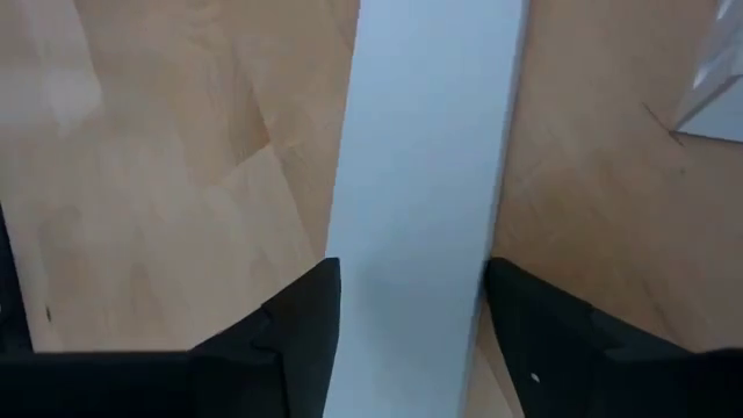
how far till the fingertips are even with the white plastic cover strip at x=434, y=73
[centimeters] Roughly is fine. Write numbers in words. Two centimetres.
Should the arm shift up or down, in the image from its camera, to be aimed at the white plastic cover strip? Up.
